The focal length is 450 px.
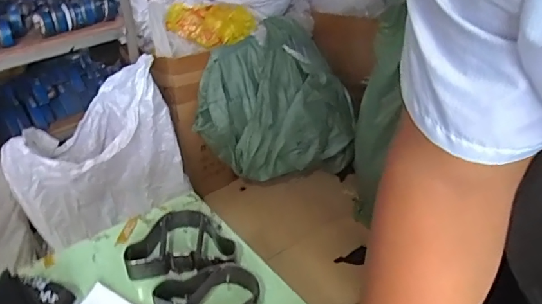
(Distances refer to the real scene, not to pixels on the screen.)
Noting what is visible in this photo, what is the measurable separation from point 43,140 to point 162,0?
0.67m

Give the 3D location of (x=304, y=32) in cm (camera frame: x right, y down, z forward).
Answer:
(11.5, -42.5, 160.8)

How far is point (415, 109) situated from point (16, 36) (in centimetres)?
135.4

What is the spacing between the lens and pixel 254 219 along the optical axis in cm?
168.5

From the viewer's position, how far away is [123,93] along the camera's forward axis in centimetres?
130.0

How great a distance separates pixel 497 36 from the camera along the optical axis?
23.6 cm

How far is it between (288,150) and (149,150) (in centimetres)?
47.9

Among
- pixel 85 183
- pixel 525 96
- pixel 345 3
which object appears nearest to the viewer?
pixel 525 96

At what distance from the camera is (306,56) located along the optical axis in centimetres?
156.8

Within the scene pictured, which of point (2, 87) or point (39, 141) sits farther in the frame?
point (2, 87)

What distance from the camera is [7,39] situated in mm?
1173

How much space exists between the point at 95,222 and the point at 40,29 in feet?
1.98

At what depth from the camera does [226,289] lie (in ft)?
1.63

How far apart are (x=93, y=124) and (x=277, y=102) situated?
23.89 inches

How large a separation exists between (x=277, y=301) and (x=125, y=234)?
0.22m

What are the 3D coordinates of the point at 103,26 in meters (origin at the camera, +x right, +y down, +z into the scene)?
(-0.529, -0.398, 1.356)

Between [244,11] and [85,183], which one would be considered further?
[244,11]

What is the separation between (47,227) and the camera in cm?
122.8

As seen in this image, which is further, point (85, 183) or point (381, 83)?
point (381, 83)

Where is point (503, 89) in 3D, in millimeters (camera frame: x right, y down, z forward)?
(120, -34, 255)

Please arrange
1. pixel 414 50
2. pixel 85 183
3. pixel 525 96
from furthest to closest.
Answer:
pixel 85 183, pixel 414 50, pixel 525 96

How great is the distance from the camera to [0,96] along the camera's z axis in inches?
57.00

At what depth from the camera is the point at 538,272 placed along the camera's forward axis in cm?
54.2
